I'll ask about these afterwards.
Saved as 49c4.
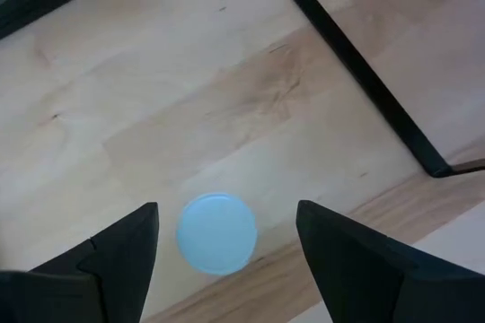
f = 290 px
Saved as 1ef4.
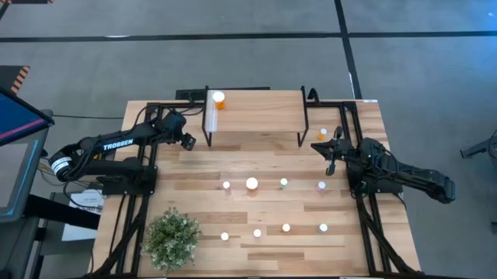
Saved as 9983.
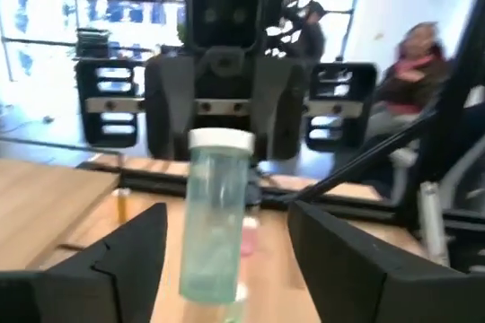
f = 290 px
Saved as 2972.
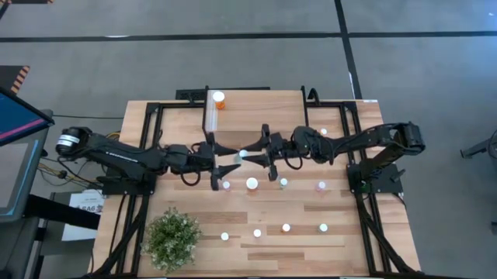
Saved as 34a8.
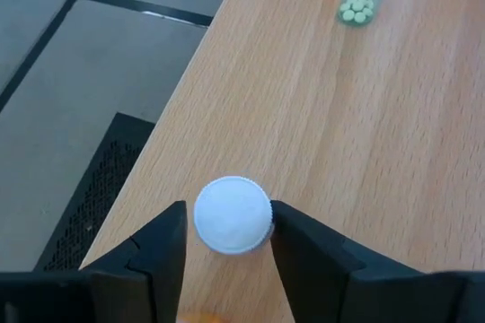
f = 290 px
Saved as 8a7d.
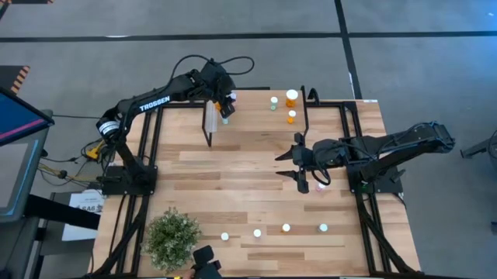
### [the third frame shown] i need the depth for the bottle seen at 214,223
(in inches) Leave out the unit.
4.2

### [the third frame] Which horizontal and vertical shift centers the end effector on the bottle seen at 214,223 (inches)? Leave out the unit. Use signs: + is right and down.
-0.2, 0.1

